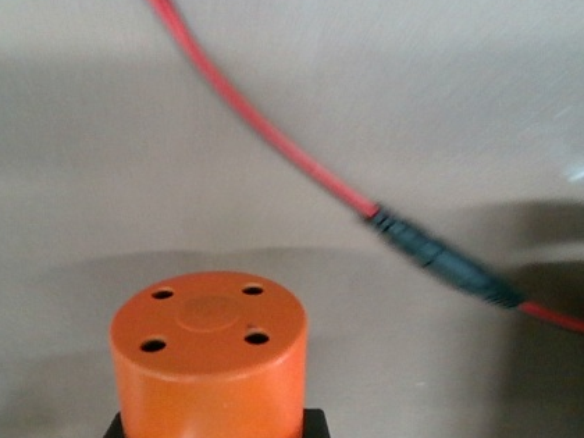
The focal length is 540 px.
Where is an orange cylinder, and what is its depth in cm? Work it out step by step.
Location: (209, 346)
Endpoints: (123, 417), (302, 417)
Span in pixels = 302 - 123 = 179 px
True span ≈ 4.1 cm
Depth = focal length * true span / span in pixels = 540 * 4.1 / 179 = 12.4 cm
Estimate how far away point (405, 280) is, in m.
0.178
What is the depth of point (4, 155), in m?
0.156
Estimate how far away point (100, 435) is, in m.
0.194
